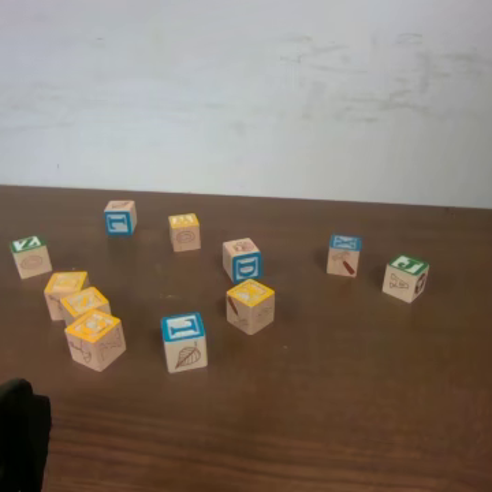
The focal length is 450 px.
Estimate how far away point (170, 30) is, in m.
0.54
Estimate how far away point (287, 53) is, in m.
0.54
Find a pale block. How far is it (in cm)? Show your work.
Pixel: (183, 335)
Opposite edges: (180, 314), (189, 370)
Span in the image = √((189 − 180)² + (370 − 314)²) = 57 px
Actual span ≈ 4.2 cm
Depth = focal length × actual span / span in the image = 450 × 4.2 / 57 = 33.2 cm
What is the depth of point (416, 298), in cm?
41.7
